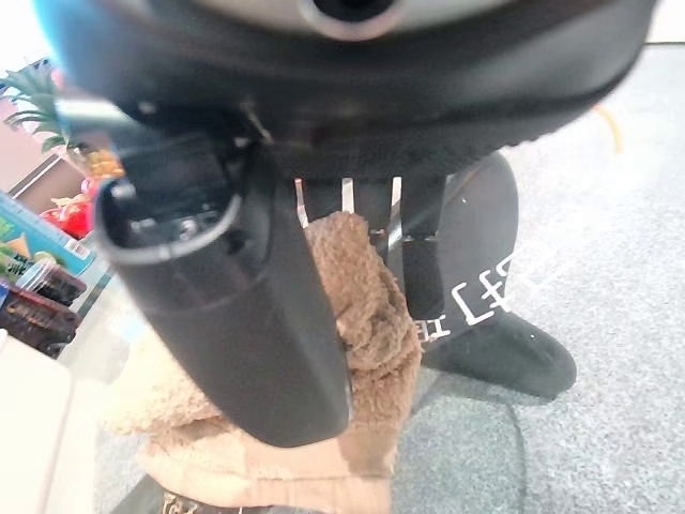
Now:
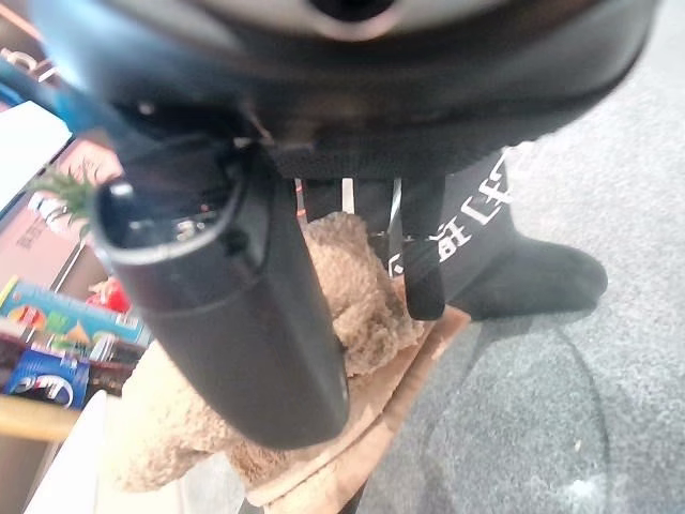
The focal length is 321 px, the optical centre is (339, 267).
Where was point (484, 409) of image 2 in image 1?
[411, 459]
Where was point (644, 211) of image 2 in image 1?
[634, 321]
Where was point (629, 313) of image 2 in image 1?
[584, 418]
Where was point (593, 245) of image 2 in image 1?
[572, 336]
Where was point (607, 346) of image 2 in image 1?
[551, 442]
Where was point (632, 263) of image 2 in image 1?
[603, 369]
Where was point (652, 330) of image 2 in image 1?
[600, 443]
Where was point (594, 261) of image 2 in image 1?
[567, 353]
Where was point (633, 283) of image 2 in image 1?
[598, 389]
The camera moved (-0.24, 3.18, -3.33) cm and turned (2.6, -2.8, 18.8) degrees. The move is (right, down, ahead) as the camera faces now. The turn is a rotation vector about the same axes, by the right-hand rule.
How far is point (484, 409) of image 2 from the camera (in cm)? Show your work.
In image 1: (411, 459)
Lens distortion: small
With the camera's turn undone = (411, 459) rotated by (-2.6, 2.8, -18.8) degrees = (493, 445)
Shift in y = 445 - 409 = 36 px
Pixels from centre = 445 - 267 = 178 px
Depth = (focal length * move down - pixels from centre * move ahead) / shift = (321 * 3.18 - 178 * (-3.33)) / 36 = (1020.78 - (-592.74)) / 36 = 1613.52 / 36 = 44.8 cm
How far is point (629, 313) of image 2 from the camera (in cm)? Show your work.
In image 1: (584, 418)
Lens distortion: small
With the camera's turn undone = (584, 418) rotated by (-2.6, 2.8, -18.8) degrees = (655, 347)
Shift in y = 347 - 313 = 34 px
Pixels from centre = 347 - 267 = 80 px
Depth = (focal length * move down - pixels from centre * move ahead) / shift = (321 * 3.18 - 80 * (-3.33)) / 34 = (1020.78 - (-266.4)) / 34 = 1287.18 / 34 = 37.9 cm
